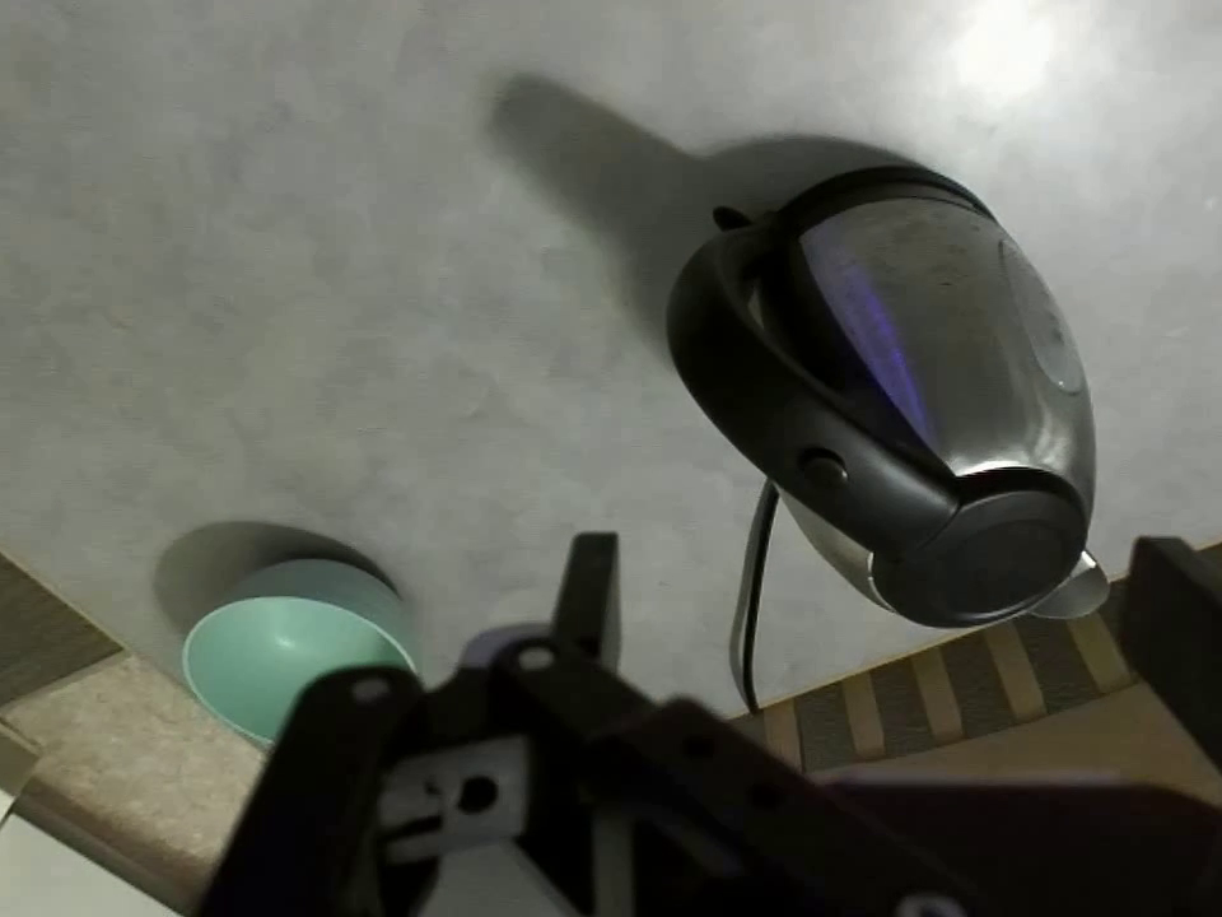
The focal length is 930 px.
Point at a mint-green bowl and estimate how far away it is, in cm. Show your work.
Pixel: (278, 648)
Edges: (192, 693), (394, 589)
Apparent size = sqrt((394 - 192)^2 + (693 - 589)^2) = 227 px
Physical size: about 14.4 cm
Distance from the camera = focal length * physical size / apparent size = 930 * 14.4 / 227 = 59.0 cm
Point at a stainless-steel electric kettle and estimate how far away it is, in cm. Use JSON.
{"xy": [970, 343], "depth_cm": 37.5}
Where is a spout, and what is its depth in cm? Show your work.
Pixel: (1077, 594)
Edges: (1055, 620), (1102, 569)
Apparent size = sqrt((1102 - 1055)^2 + (620 - 569)^2) = 69 px
Physical size: about 3.3 cm
Distance from the camera = focal length * physical size / apparent size = 930 * 3.3 / 69 = 44.5 cm
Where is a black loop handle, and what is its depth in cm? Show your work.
Pixel: (766, 400)
Edges: (692, 259), (908, 551)
Apparent size = sqrt((908 - 692)^2 + (551 - 259)^2) = 363 px
Physical size: about 14.1 cm
Distance from the camera = focal length * physical size / apparent size = 930 * 14.1 / 363 = 36.1 cm
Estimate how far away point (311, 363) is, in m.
0.55
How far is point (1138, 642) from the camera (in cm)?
15.6
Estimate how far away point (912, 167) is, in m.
0.49
